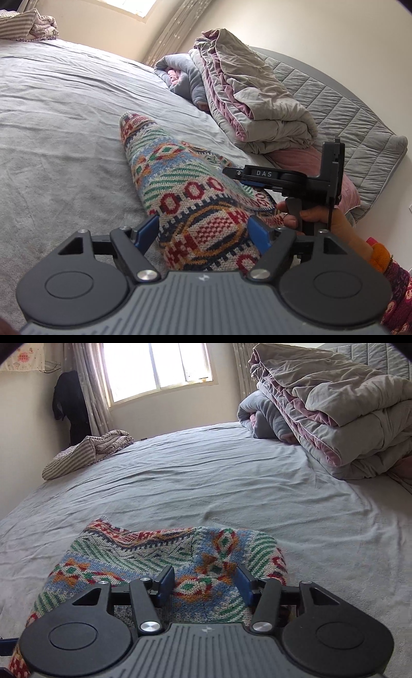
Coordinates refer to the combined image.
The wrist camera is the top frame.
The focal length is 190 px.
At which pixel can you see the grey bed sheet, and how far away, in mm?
[59, 123], 227 mm

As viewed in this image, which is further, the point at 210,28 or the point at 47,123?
the point at 210,28

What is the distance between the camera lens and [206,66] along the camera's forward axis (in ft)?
2.792

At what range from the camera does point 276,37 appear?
1.237 metres

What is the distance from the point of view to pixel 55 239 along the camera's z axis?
0.370 feet

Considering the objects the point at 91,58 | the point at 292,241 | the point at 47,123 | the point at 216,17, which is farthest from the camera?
the point at 216,17

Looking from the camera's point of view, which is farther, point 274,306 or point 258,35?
point 258,35

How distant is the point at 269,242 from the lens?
0.317 feet

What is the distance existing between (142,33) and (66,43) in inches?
55.08

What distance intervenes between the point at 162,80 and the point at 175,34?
4.761 ft

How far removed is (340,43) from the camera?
863 millimetres

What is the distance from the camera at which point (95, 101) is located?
35.1cm

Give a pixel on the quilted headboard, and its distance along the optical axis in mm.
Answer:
(334, 108), 907 mm

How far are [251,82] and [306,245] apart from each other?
2.564 feet

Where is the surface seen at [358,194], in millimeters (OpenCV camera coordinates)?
(696, 97, 649)

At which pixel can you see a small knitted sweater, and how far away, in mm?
(180, 185), 162 mm

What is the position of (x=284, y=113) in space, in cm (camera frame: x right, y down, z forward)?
(31.2, -23.0, 67.3)

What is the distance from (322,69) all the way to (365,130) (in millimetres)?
521

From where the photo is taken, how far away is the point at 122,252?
0.244 ft

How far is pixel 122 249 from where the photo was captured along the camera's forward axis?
76 mm

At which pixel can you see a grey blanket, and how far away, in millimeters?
(180,77), 946 millimeters
